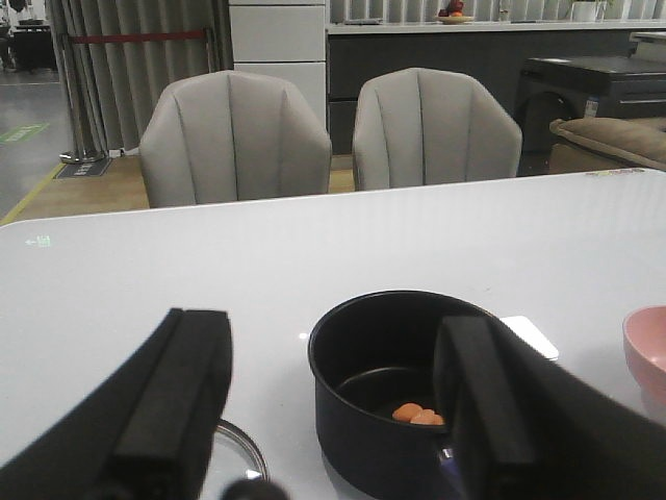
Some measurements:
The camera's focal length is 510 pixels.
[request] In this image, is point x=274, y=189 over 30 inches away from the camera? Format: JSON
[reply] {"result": true}
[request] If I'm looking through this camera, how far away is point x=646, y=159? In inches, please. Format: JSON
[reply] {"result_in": 61.3}
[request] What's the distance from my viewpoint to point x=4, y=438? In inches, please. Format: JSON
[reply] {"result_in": 17.0}
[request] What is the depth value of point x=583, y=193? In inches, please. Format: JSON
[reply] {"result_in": 37.8}
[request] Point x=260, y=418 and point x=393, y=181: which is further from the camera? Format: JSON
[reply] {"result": "point x=393, y=181"}
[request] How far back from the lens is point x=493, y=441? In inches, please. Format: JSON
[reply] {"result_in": 3.3}
